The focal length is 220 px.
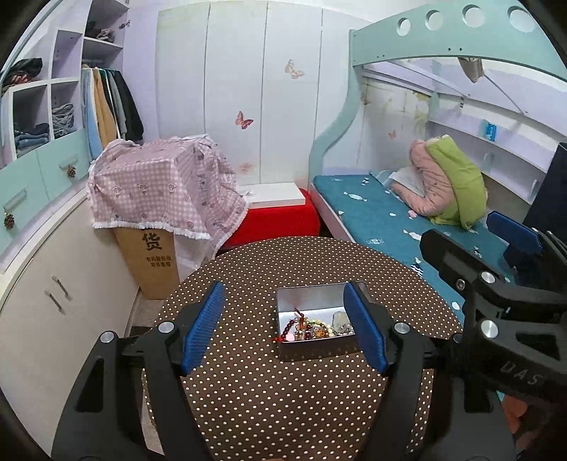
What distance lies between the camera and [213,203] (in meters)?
1.28

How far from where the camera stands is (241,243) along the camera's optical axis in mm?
1458

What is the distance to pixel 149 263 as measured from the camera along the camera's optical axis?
3.300 feet

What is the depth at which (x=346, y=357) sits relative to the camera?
28.0cm

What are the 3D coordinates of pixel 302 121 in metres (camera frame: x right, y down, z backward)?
(0.136, -0.779, -1.445)

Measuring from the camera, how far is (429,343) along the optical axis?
66mm

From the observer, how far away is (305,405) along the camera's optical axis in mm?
219

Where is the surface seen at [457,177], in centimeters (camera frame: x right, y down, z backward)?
(107.0, -31.1, -99.1)

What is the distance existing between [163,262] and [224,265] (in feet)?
2.50

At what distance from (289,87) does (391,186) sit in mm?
1045

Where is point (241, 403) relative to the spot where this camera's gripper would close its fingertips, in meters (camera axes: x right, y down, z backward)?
(-0.057, 0.202, -0.087)

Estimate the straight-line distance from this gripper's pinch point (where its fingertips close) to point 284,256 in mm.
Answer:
353

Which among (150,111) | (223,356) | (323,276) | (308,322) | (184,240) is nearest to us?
(223,356)

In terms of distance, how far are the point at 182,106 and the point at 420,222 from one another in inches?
68.73

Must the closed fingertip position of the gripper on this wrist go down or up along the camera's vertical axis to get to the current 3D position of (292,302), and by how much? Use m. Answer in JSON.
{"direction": "down", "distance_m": 0.087}

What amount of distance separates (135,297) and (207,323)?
1354mm

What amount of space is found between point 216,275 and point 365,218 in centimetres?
97.7

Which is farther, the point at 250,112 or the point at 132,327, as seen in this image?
the point at 250,112

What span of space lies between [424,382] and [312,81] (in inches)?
65.75

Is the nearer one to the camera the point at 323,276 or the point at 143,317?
the point at 323,276

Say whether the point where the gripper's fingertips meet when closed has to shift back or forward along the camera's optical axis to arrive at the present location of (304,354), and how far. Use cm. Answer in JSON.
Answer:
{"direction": "forward", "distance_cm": 13.6}

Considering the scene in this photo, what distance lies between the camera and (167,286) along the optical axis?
1.10 metres

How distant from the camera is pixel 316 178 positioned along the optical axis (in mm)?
1643

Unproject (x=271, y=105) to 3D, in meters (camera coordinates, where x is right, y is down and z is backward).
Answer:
(-0.088, -0.857, -1.347)

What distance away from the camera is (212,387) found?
234mm

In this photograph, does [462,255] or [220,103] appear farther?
[220,103]

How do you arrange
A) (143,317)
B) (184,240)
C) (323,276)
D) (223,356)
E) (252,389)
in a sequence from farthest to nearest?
(143,317)
(184,240)
(323,276)
(223,356)
(252,389)
